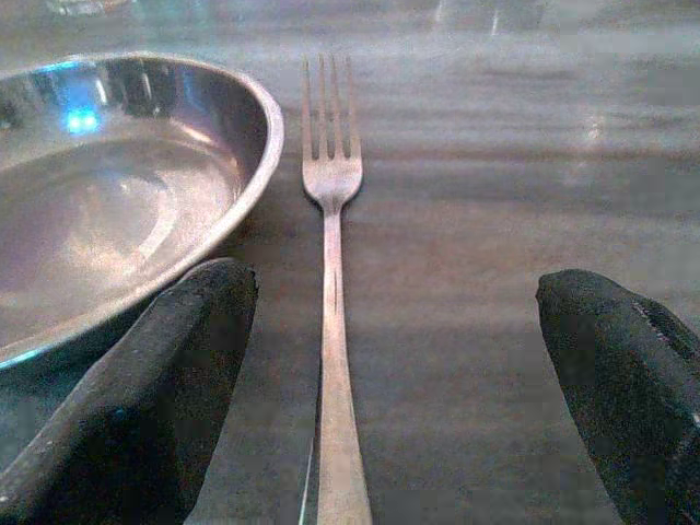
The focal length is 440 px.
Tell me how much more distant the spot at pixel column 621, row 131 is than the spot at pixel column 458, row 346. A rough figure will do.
roughly 0.07 m
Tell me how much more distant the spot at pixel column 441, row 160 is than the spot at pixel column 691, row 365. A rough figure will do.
roughly 0.11 m
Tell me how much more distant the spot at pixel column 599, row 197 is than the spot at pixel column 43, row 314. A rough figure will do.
roughly 0.02 m
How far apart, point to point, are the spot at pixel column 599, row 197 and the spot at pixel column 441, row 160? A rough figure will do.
roughly 0.06 m
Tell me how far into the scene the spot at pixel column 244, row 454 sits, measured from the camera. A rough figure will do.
roughly 0.10 m
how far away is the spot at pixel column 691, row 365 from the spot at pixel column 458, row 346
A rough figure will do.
roughly 0.06 m
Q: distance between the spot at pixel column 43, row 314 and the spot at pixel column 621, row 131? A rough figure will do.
roughly 0.22 m
